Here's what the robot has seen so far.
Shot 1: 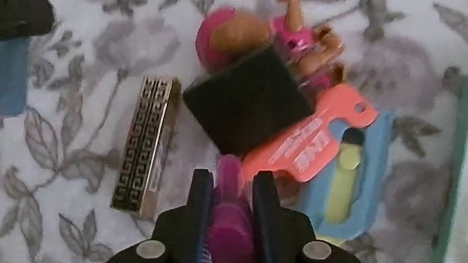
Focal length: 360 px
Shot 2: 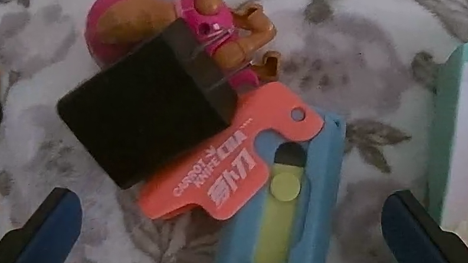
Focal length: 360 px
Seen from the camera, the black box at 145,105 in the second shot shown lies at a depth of 0.11 m.
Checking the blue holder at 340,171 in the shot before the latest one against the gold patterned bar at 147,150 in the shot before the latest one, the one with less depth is the blue holder.
